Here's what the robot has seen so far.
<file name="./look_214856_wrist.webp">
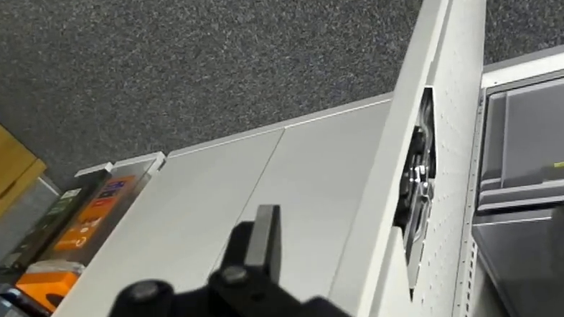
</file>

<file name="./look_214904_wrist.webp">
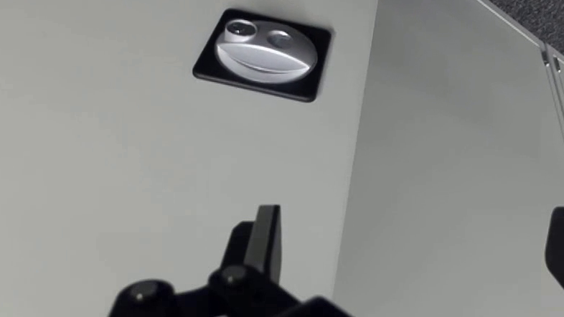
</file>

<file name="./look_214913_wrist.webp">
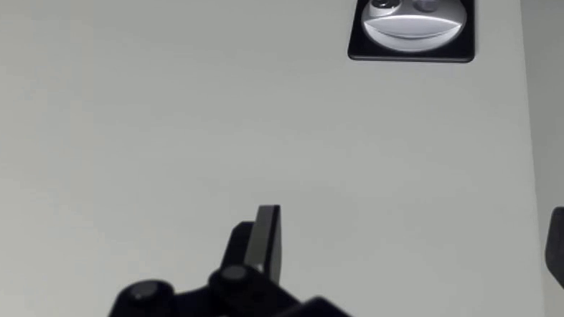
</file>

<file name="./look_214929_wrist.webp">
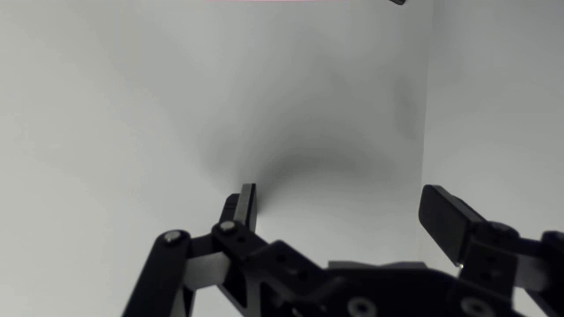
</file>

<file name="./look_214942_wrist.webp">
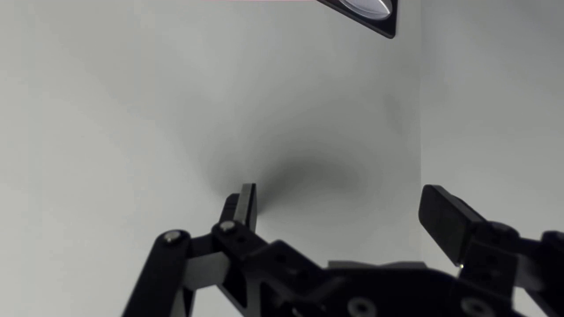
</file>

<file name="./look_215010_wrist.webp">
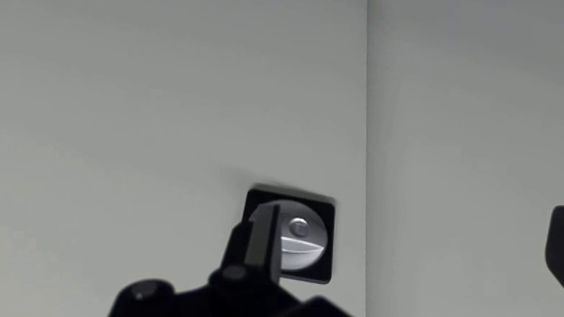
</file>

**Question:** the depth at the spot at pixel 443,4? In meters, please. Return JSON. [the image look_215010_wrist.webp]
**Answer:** {"result_m": 0.87}

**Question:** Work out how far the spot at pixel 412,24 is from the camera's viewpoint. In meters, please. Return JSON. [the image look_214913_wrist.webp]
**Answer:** {"result_m": 0.36}

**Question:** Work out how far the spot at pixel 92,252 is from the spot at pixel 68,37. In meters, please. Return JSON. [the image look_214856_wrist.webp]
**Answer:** {"result_m": 0.80}

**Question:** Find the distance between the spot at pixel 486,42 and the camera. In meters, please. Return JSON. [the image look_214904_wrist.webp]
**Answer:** {"result_m": 1.17}

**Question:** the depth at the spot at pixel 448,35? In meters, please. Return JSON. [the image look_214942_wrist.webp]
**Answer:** {"result_m": 0.45}

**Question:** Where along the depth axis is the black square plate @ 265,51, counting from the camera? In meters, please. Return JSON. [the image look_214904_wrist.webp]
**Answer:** {"result_m": 0.36}

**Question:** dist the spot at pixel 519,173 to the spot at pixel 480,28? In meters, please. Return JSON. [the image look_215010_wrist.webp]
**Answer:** {"result_m": 0.34}

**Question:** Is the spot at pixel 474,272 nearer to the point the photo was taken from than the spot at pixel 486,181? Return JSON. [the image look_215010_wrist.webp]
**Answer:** {"result": true}

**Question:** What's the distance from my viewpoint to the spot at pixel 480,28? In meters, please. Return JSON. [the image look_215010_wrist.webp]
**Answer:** {"result_m": 0.85}

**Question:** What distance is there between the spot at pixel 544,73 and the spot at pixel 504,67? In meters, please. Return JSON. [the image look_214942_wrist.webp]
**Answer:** {"result_m": 0.13}

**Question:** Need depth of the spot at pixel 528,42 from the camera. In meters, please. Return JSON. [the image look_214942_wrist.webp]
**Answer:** {"result_m": 0.58}

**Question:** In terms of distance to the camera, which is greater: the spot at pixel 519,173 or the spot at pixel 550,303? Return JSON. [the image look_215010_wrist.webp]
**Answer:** {"result": "spot at pixel 519,173"}

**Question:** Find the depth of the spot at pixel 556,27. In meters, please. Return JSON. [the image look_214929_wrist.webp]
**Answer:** {"result_m": 0.55}

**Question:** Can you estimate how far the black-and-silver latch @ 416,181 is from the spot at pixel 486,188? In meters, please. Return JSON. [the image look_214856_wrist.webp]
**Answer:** {"result_m": 0.83}

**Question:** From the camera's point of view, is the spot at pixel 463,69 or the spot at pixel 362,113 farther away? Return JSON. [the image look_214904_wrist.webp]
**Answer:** {"result": "spot at pixel 463,69"}

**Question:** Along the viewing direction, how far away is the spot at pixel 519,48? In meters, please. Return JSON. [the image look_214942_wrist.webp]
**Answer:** {"result_m": 0.55}

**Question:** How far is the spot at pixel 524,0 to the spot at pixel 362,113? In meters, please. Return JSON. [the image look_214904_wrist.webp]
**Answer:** {"result_m": 0.84}

